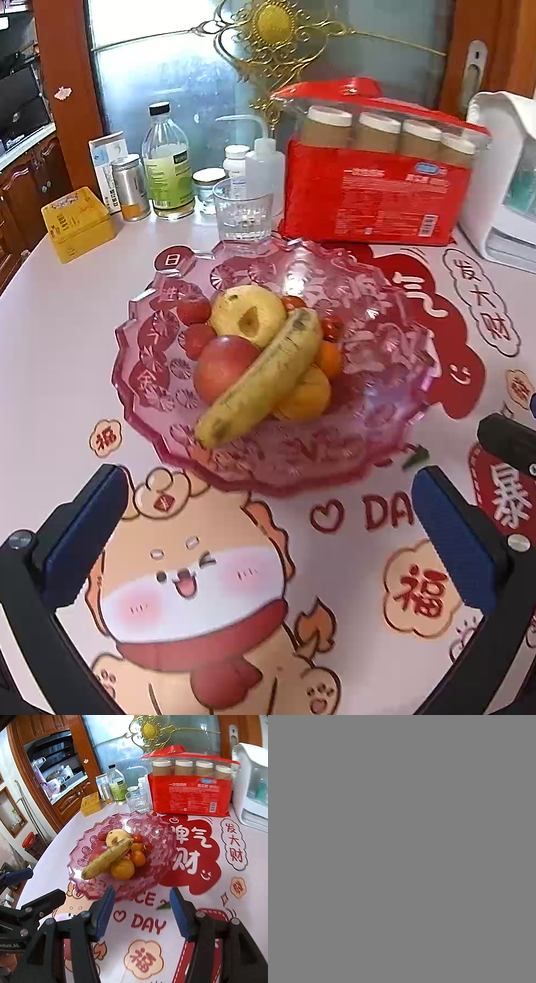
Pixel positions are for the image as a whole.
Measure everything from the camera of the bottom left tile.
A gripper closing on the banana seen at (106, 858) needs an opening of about three centimetres.
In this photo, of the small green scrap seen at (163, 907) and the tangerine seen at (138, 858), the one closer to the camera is the small green scrap.
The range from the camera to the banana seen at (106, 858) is twenty-five centimetres.
